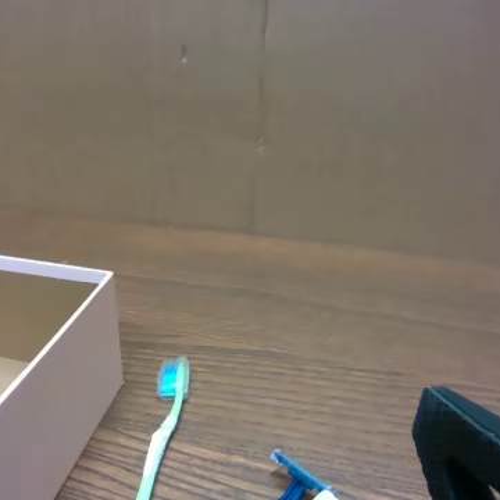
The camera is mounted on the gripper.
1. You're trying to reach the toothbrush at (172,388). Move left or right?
Left for the toothbrush at (172,388).
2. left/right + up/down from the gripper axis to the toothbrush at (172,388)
Move 0.019 m to the left and 0.180 m down.
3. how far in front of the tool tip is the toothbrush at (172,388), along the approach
Approx. 0.209 m.
